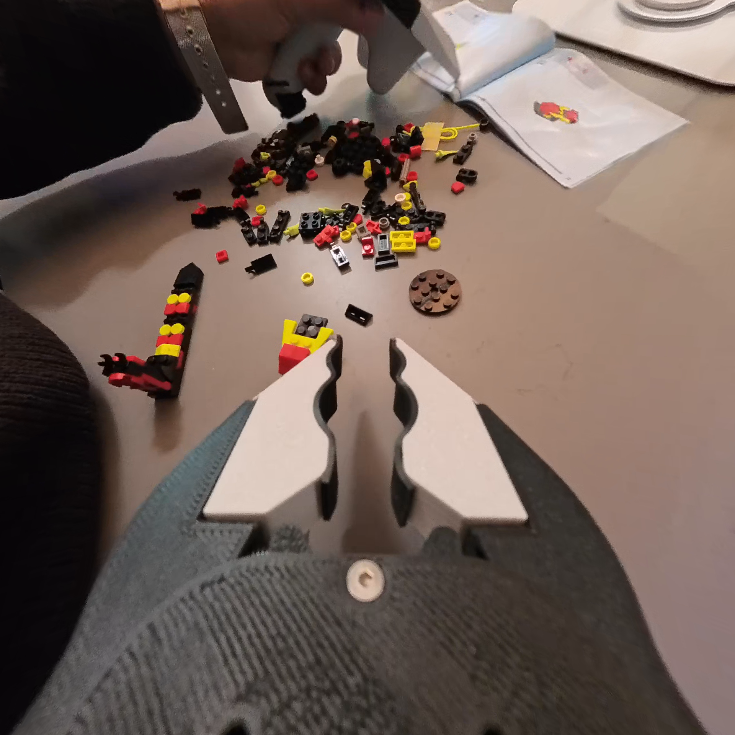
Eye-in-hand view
How far does the camera sit from the spot at pixel [309, 718]?
around 1.5 inches
How far does the camera sit from the spot at pixel [516, 594]?
around 1.9 inches
How far does the camera sit from the spot at pixel [459, 243]?
around 8.2 inches
